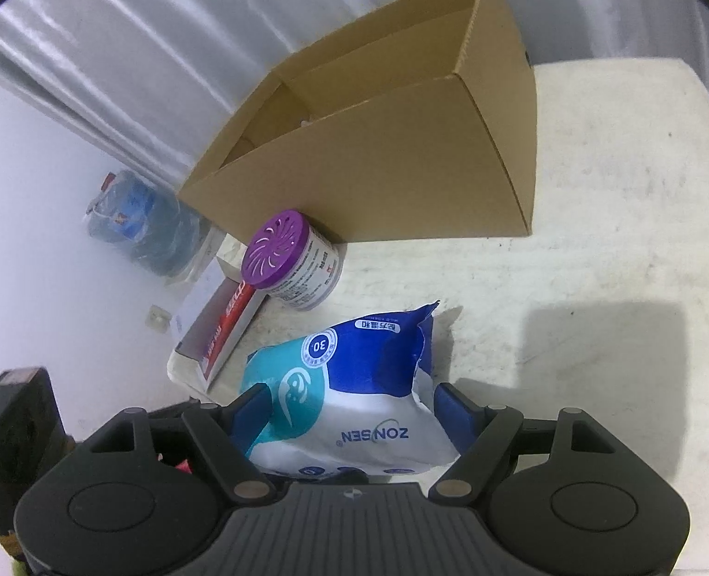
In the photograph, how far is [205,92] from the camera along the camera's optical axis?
1.757 feet

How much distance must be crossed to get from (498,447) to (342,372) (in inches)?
2.22

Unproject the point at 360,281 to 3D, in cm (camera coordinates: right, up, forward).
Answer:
(0.4, 0.5, 22.5)

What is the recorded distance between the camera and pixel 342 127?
0.142 meters

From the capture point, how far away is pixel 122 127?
621 mm

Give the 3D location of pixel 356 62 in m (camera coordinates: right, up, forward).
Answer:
(0.001, 0.250, 0.310)

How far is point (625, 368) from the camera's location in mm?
109

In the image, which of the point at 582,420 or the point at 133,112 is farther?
the point at 133,112

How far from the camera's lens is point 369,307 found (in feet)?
0.696

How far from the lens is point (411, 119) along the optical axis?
123mm

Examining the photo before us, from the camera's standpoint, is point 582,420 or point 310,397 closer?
point 582,420

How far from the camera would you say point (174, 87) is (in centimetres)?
52.5

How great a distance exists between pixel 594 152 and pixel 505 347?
14.0 cm

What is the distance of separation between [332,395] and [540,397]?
0.326 feet

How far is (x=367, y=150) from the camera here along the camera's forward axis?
150 mm

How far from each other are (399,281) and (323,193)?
71mm

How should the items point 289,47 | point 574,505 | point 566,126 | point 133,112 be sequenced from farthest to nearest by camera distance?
point 133,112
point 289,47
point 566,126
point 574,505

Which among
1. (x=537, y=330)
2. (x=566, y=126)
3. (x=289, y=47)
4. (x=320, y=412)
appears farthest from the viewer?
(x=289, y=47)

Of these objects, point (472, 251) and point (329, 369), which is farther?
point (472, 251)

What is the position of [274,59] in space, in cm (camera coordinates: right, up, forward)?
(-14.3, 40.9, 48.6)

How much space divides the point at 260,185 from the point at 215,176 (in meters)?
0.043

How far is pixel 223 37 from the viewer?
446 millimetres

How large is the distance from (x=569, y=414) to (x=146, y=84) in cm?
82.1
